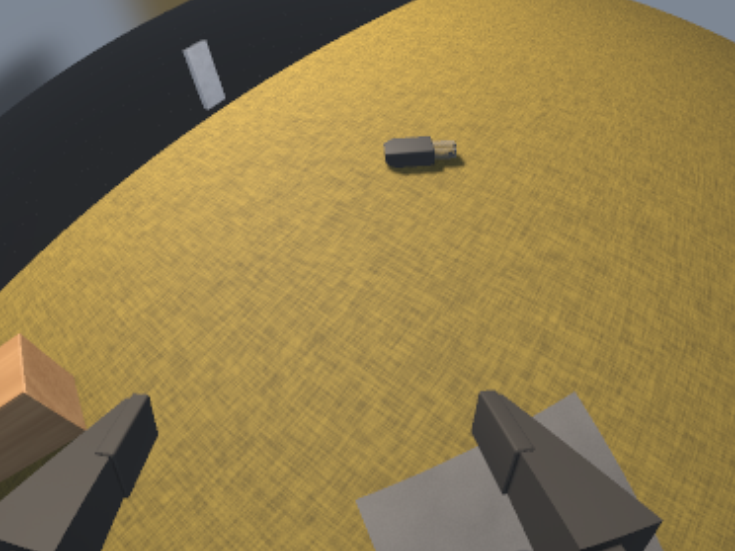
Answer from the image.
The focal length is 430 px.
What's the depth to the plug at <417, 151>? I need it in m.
The plug at <417, 151> sits about 0.262 metres away.
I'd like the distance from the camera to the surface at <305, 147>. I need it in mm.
Its depth is about 296 millimetres.
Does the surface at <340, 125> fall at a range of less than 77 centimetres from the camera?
yes
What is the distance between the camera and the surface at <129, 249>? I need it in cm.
Its depth is about 24.8 centimetres.
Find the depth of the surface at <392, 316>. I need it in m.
The surface at <392, 316> sits about 0.204 metres away.
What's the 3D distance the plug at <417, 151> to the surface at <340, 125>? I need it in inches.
It comes to 3.1 inches.
